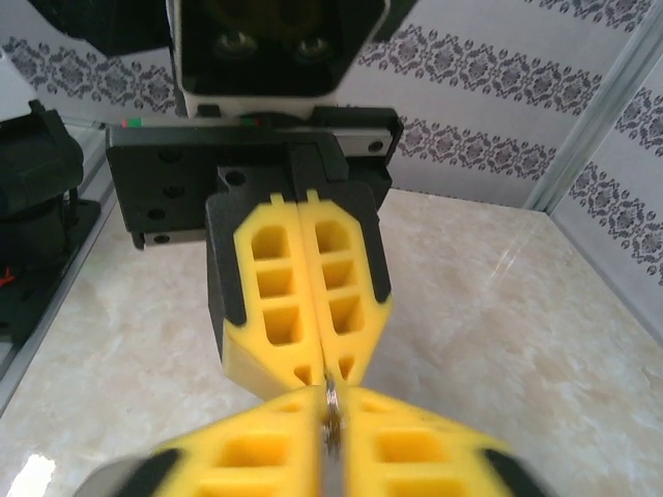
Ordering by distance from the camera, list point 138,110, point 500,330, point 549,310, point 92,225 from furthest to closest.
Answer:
point 138,110 > point 549,310 > point 500,330 > point 92,225

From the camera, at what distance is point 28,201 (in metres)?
0.32

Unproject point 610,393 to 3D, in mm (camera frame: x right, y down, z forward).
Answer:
(308, 156, 445)

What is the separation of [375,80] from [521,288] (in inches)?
15.06

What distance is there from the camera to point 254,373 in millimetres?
114

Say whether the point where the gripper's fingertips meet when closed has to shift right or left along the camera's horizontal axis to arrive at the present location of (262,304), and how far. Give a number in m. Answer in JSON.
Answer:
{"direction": "left", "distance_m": 0.019}

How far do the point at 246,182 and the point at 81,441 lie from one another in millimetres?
275

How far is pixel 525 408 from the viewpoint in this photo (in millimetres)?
404

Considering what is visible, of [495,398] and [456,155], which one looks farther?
[456,155]

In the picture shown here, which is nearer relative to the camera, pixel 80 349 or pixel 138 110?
pixel 80 349

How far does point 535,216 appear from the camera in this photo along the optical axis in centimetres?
74.2

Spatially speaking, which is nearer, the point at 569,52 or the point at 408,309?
the point at 408,309

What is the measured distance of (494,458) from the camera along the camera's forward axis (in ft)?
0.20

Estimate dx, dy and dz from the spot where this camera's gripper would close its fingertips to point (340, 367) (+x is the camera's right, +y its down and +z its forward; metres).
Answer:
(0.002, -0.003, 0.023)

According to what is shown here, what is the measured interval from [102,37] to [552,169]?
2.596 feet

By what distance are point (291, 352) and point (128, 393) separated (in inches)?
10.86

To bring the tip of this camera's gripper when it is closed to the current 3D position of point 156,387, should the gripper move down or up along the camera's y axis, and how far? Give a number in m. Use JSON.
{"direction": "down", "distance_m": 0.075}

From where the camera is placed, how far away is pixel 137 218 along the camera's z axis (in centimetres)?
14.0

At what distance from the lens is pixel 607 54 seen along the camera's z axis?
2.118ft

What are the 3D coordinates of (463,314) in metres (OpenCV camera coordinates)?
(0.159, 0.074, 0.491)

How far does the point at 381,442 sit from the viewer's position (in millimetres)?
70

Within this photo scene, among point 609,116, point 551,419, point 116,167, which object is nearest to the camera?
point 116,167

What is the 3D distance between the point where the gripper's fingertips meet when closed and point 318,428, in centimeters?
2.3

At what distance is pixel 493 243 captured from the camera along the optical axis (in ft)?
2.08

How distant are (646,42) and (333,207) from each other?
0.76 meters

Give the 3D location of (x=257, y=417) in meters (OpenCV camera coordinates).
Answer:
(-0.014, 0.030, 0.074)

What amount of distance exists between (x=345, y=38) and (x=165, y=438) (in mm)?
308
